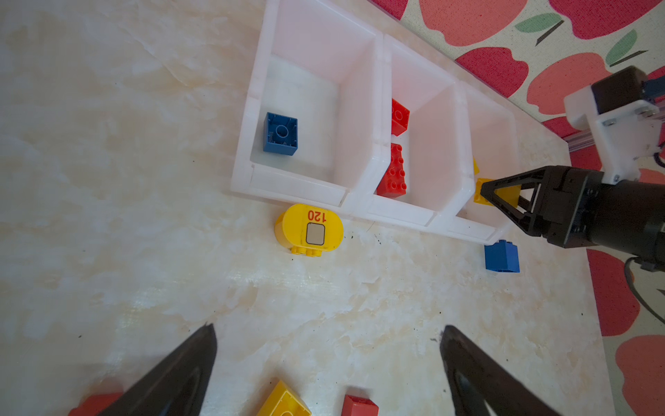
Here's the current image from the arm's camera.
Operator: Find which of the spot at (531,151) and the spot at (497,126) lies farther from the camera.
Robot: That's the spot at (531,151).
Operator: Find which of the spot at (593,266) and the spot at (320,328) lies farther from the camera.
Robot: That's the spot at (593,266).
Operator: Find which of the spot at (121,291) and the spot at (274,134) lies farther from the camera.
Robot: That's the spot at (274,134).
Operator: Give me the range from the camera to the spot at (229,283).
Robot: Approximately 211 millimeters.
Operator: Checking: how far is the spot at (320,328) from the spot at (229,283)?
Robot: I'd say 101 millimeters.
